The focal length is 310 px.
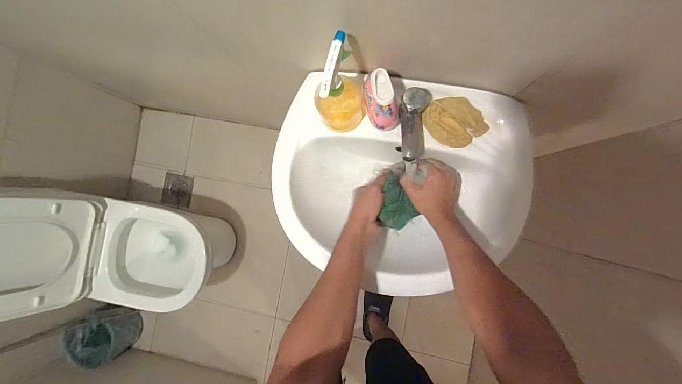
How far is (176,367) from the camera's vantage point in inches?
61.42

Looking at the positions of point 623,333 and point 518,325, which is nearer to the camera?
point 518,325

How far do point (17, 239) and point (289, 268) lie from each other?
98.0cm

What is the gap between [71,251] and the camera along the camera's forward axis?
106.6 cm

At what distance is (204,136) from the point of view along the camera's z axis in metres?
1.600

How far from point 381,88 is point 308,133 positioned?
19.1 centimetres

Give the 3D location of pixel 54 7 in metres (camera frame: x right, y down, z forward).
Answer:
(-1.148, -0.739, 1.224)

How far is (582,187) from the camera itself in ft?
2.602

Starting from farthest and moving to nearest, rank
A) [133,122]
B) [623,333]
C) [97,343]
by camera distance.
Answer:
[133,122]
[97,343]
[623,333]

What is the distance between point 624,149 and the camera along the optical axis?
67.3 centimetres

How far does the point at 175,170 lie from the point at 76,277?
2.275 feet

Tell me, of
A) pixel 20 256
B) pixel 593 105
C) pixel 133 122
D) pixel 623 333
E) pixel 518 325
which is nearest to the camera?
pixel 518 325

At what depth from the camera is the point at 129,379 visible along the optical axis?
1466 mm

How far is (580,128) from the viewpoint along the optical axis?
0.773m

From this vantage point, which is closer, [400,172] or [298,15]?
[400,172]

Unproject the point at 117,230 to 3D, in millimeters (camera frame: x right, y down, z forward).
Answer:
(-882, 152, 1207)

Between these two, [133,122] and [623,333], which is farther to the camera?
[133,122]

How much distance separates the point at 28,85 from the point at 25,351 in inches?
42.75

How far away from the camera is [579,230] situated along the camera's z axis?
2.668 ft

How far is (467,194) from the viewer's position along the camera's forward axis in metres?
0.653

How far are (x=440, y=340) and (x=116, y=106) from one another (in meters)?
1.927

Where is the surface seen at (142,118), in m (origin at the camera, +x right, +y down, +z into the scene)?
(-1.074, -0.401, 1.657)

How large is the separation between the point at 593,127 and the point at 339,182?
0.628 m
